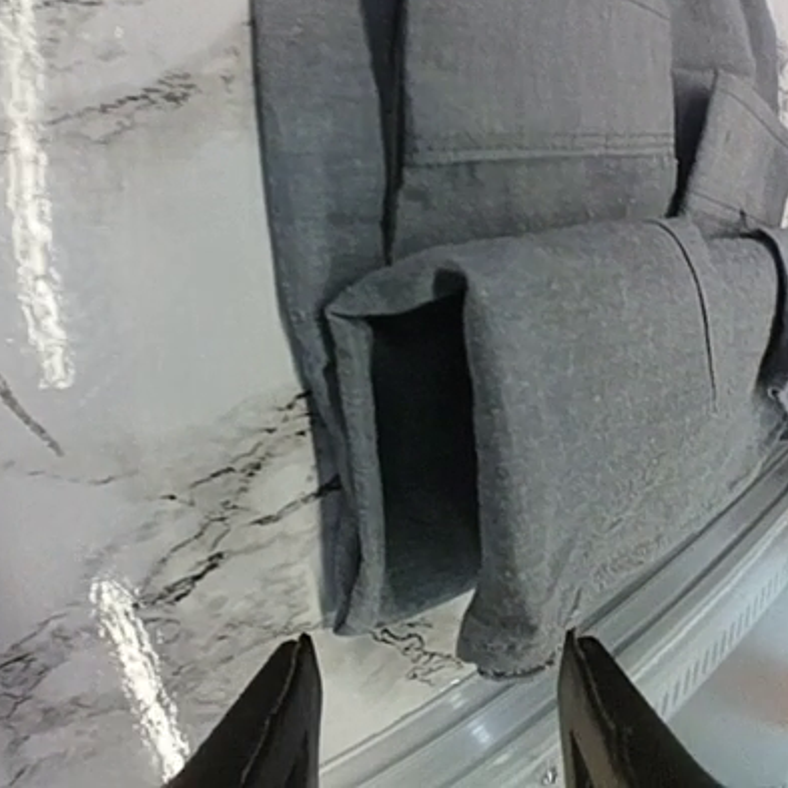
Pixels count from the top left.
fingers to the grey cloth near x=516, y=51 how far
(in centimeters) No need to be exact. Looks like 13 centimeters.
